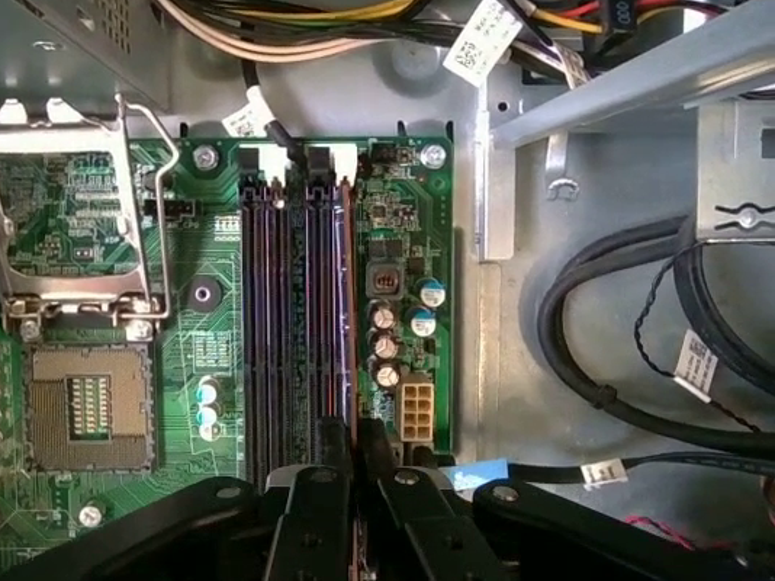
Q1. Assuming grippers parked at each side edge of the image and the closer one picks things up, will the right gripper pick up the bare socket?
A1. No.

Q2. Splitting the image down the middle, would the left piece hold less or more of the large green motherboard @ (198, 384) than the right piece?
A2. More.

